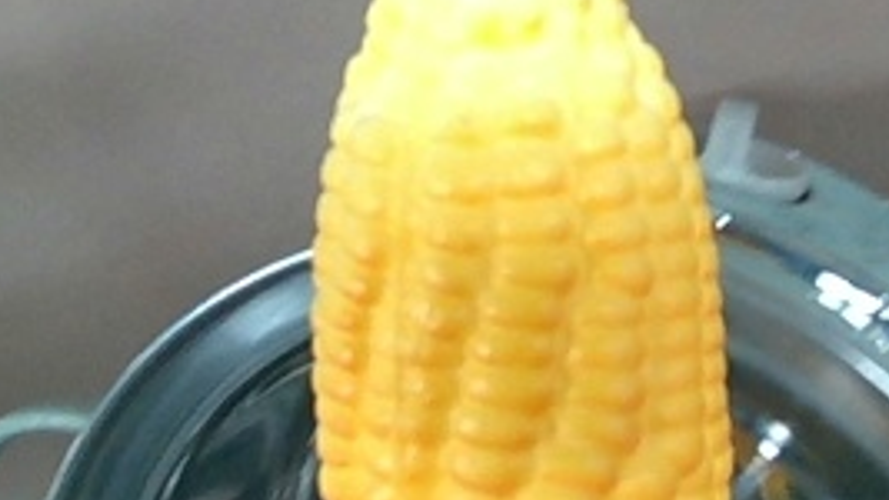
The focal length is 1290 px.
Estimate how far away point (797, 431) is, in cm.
23.0
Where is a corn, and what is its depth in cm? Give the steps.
Position in the image: (514, 258)
Endpoints: (316, 357), (721, 333)
Size in the image = sqrt((721 - 316)^2 + (357 - 333)^2) = 406 px
Real size: about 3.8 cm
Depth = focal length * real size / size in the image = 1290 * 3.8 / 406 = 12.1 cm
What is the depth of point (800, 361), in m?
0.23
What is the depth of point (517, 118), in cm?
11.4
